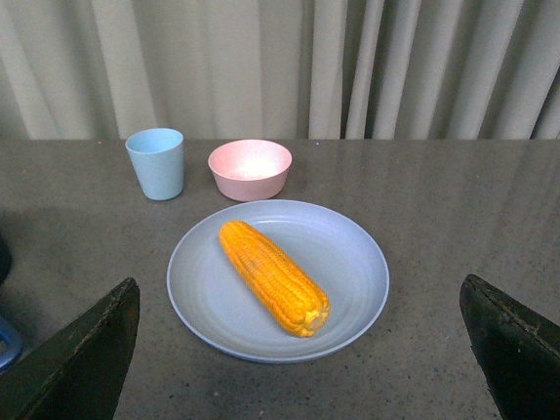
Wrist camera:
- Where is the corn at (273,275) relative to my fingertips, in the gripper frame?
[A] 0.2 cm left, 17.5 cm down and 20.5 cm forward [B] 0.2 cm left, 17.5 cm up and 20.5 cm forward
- A
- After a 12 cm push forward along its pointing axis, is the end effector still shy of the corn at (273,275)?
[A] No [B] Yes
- B
